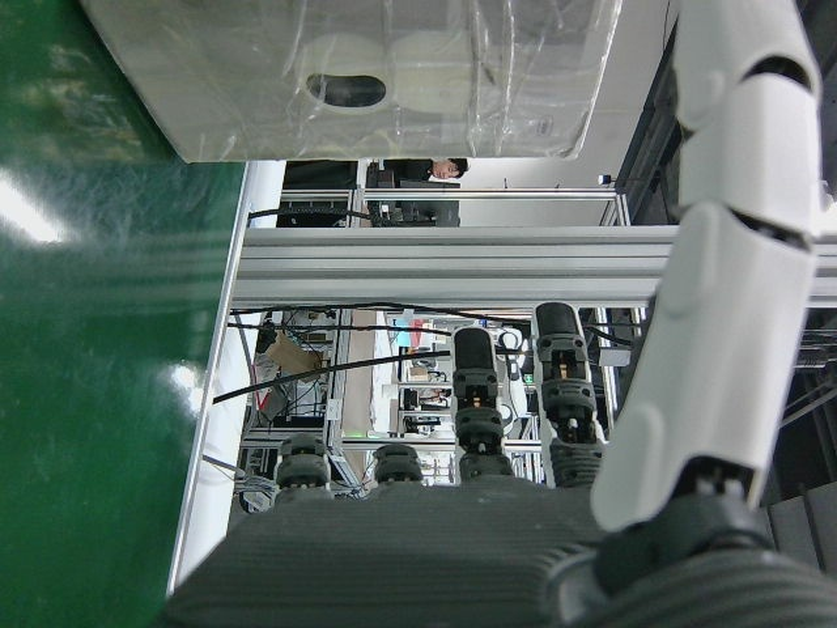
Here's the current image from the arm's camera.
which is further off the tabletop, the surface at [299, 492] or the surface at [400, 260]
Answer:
the surface at [400, 260]
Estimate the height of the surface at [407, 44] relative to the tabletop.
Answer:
~3.8 inches
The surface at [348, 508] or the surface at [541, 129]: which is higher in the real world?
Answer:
the surface at [541, 129]
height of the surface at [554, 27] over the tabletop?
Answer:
~5.5 inches
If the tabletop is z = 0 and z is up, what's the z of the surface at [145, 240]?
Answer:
~0.0 inches
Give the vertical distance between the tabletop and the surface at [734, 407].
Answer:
~5.4 inches
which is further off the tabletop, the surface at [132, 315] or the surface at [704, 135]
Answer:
the surface at [704, 135]
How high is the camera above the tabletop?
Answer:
~3.9 inches
